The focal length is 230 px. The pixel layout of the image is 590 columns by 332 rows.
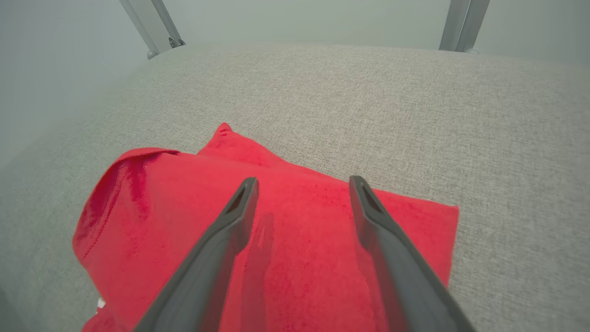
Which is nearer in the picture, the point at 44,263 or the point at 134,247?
the point at 134,247

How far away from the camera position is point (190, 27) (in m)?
0.831

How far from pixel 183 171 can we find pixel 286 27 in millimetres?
633

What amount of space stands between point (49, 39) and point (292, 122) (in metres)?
0.804

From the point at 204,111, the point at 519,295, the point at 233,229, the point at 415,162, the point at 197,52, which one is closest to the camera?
the point at 233,229

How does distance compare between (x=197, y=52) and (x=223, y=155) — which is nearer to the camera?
(x=223, y=155)

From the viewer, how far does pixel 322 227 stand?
126 millimetres

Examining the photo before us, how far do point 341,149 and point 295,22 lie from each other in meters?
0.575

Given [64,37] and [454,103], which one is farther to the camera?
[64,37]

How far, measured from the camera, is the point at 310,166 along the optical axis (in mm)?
187

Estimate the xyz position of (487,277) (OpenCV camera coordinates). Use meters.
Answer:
(0.106, 0.062, 0.118)

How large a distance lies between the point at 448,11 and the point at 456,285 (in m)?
0.567

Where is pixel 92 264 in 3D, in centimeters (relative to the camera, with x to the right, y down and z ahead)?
(-13.6, 6.8, 14.6)

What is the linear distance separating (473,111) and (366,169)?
117 mm

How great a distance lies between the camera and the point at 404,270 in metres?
0.064

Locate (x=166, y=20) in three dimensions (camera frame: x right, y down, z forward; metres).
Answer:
(-0.494, -0.558, 0.850)

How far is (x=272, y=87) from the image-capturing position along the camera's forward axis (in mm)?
277

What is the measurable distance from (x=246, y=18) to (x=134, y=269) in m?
0.751

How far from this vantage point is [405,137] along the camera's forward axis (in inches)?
7.40

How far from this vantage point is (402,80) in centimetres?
24.3

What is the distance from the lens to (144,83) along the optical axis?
0.370 metres

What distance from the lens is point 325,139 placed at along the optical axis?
0.203 meters

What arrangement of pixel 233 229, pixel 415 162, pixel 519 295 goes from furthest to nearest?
pixel 415 162
pixel 519 295
pixel 233 229
